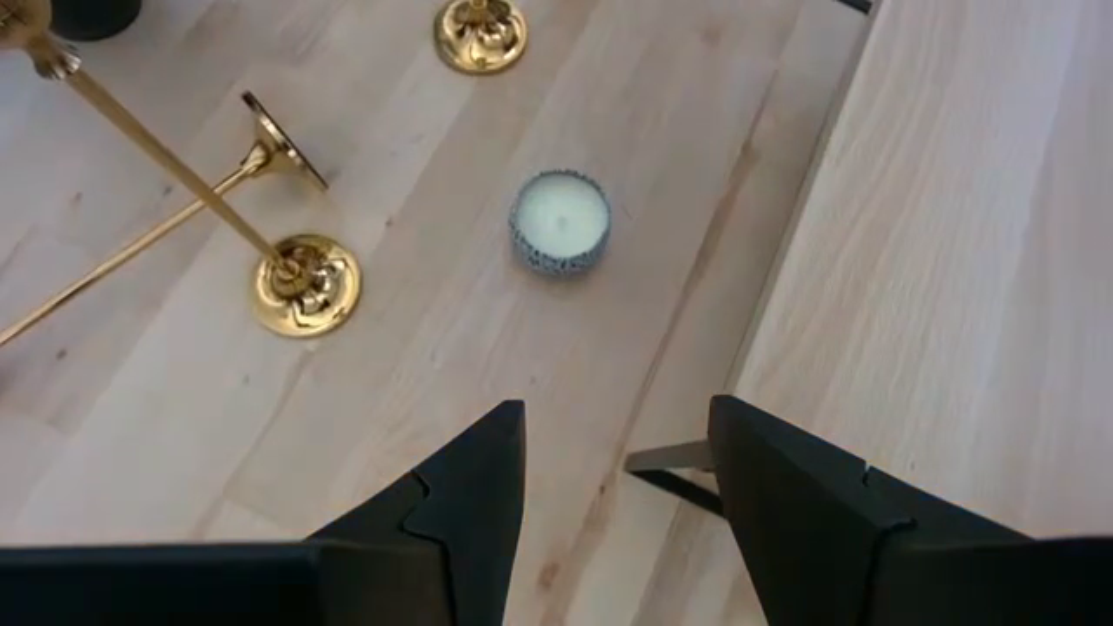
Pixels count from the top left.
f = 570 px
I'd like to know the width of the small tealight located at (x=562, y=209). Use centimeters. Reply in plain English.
Around 5.9 centimetres, I'd say.
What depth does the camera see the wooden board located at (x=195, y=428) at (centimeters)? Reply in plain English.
Maybe 32.0 centimetres.
